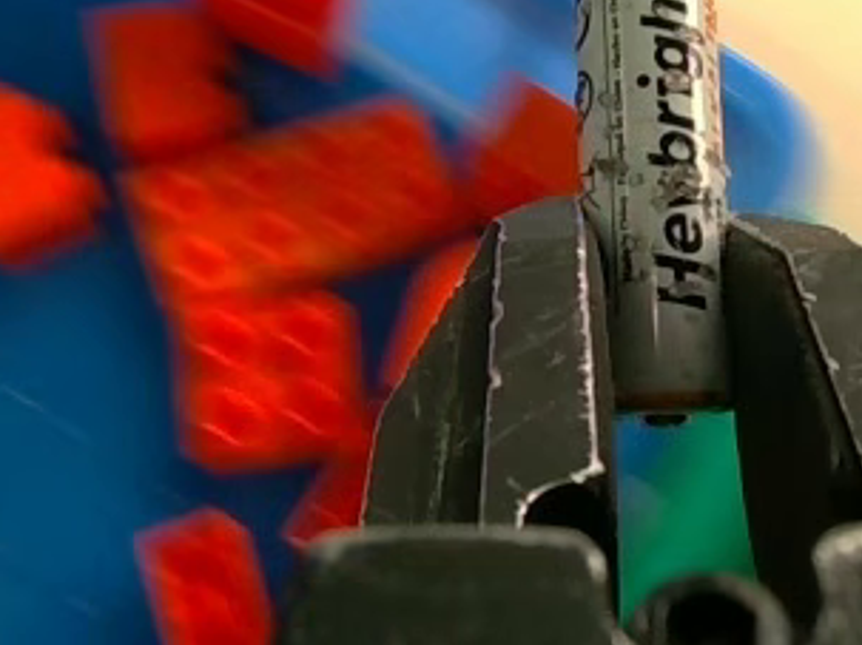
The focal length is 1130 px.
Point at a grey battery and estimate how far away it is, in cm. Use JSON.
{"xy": [647, 146], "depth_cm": 11.2}
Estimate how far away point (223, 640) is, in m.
0.194
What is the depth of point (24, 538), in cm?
20.3
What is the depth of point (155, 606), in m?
0.202
